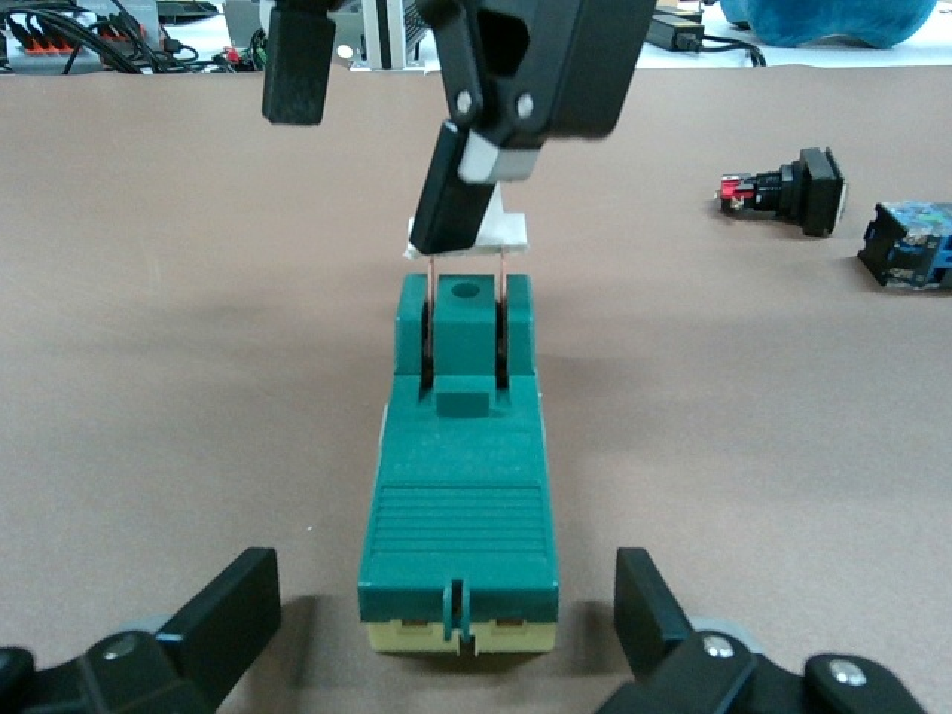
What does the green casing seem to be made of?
Hard plastic
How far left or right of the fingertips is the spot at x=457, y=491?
0.5 centimetres right
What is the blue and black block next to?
It is next to a black part with a red end.
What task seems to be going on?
A robot manipulating an electrical switch
